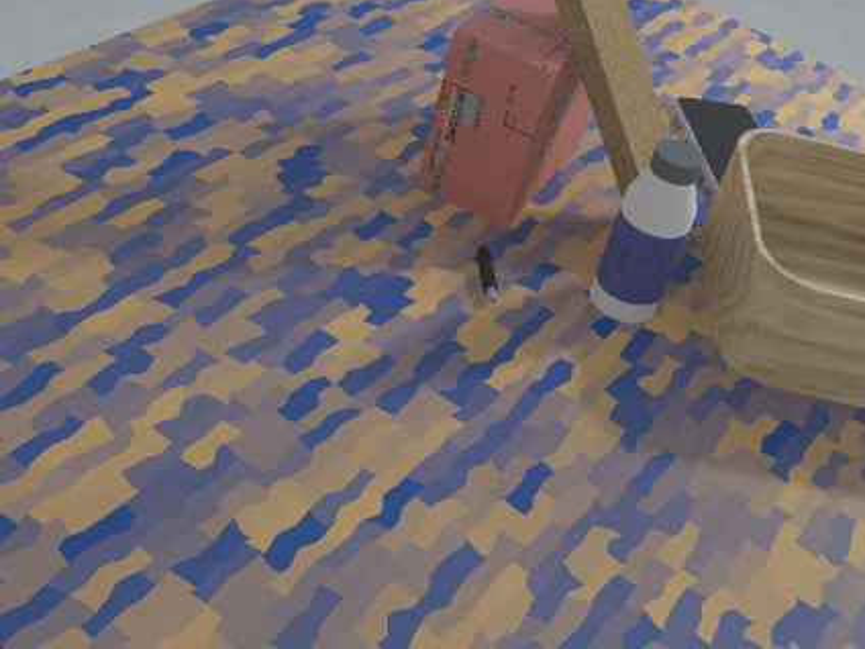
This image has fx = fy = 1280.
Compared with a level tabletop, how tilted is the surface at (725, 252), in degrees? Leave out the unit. 90
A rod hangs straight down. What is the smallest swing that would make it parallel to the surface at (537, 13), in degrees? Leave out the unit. 90
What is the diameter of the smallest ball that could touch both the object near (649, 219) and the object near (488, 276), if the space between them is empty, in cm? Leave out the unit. 6.4
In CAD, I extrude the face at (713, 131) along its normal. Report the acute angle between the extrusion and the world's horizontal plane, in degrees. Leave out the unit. 90
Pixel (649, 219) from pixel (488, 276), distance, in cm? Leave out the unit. 10.8
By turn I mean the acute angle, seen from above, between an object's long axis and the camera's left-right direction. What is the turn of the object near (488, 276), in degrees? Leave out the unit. 84
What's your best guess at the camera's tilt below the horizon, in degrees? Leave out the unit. 40
